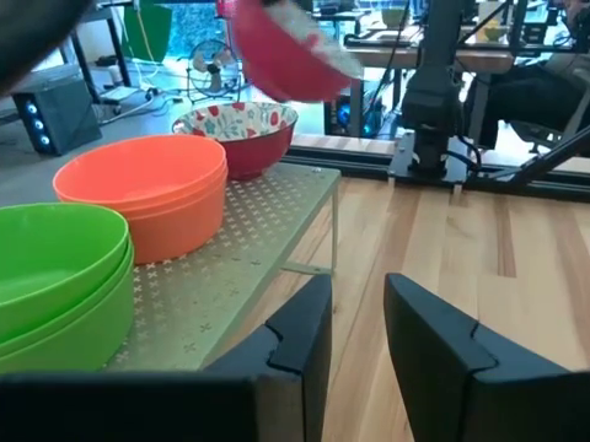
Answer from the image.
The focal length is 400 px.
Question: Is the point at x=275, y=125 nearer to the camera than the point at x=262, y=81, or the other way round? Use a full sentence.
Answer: Of the point at x=262, y=81 and the point at x=275, y=125, the shallower in depth is the point at x=262, y=81.

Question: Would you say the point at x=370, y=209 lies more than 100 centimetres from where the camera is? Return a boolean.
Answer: False

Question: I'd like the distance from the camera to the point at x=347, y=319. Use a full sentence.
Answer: The image puts the point at x=347, y=319 at a depth of 41.6 centimetres.

